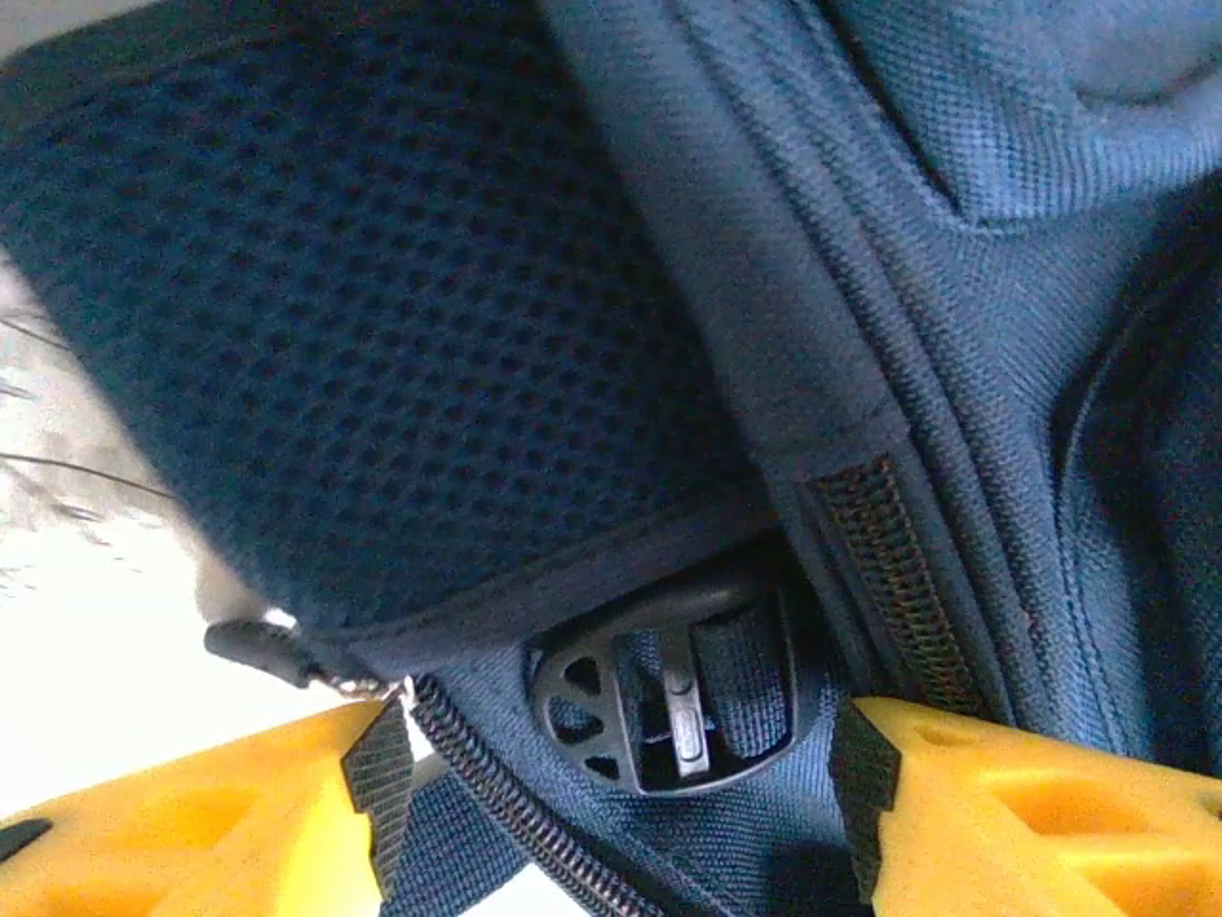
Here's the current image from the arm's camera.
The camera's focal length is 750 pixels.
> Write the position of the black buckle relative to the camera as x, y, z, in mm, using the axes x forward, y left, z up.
(98, -9, -40)
